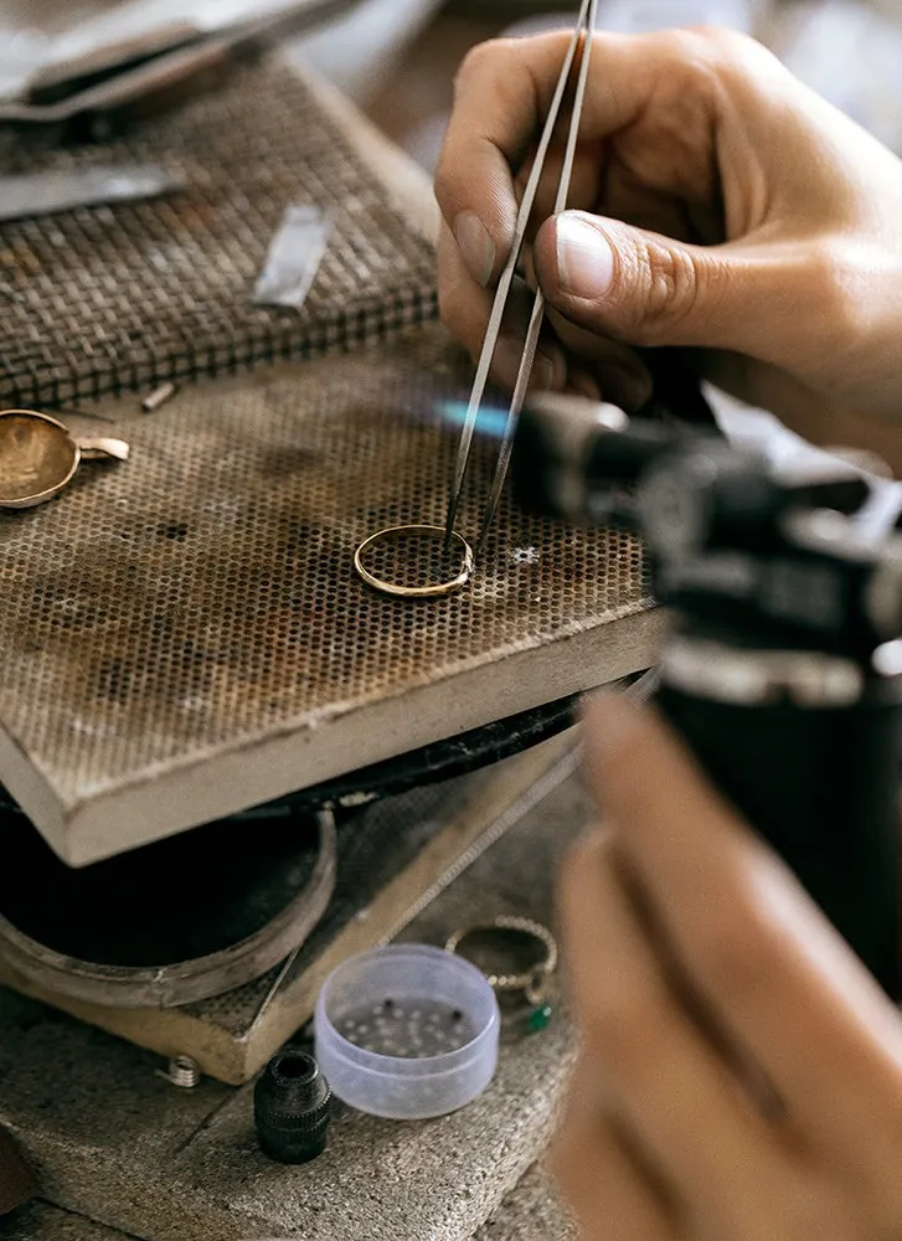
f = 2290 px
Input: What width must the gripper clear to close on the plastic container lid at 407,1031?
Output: 30 mm, roughly.
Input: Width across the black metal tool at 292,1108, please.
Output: 12 mm or so.
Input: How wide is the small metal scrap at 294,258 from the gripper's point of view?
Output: About 10 mm across.
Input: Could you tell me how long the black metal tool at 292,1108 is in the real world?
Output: It comes to about 18 mm.
